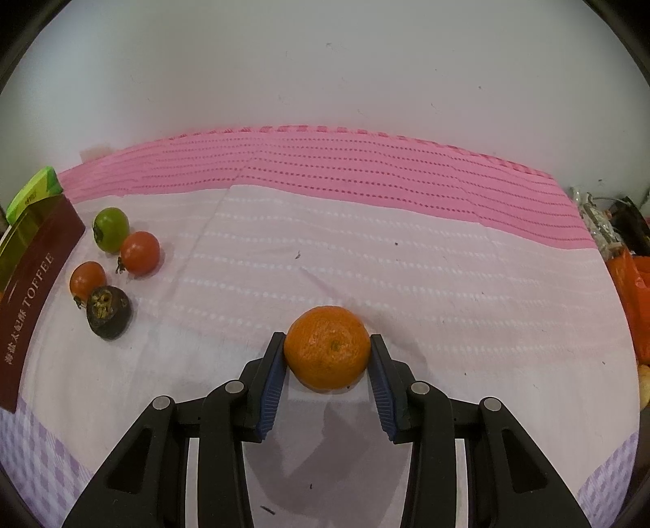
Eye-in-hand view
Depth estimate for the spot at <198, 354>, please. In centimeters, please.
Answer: 11.9 cm
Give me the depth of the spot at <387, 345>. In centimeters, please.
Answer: 13.2 cm
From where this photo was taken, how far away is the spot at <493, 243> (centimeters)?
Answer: 18.8 cm
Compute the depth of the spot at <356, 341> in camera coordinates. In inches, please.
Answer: 4.1 in
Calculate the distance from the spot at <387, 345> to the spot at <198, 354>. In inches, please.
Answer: 4.1 in
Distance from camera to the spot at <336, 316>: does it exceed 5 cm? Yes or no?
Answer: Yes
